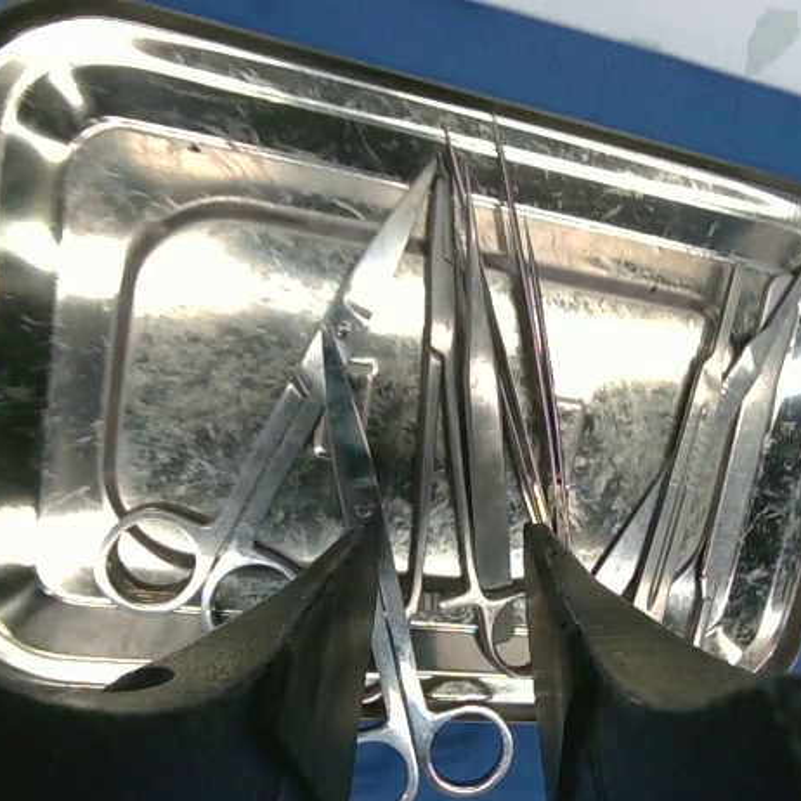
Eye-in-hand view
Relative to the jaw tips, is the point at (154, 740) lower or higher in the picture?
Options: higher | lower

lower

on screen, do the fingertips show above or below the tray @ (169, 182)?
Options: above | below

below

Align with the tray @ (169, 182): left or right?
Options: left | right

left

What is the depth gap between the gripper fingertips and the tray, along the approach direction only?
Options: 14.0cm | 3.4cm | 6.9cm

6.9cm

